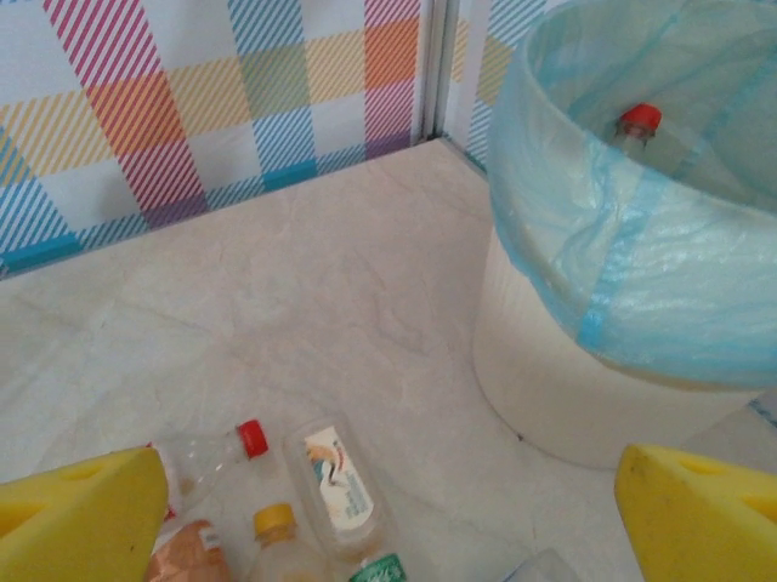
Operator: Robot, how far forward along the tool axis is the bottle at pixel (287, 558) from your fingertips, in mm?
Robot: ~155 mm
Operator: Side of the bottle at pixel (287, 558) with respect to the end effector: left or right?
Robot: Left
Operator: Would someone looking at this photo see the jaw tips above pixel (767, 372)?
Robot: No
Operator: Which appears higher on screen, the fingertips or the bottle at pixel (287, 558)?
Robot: The fingertips
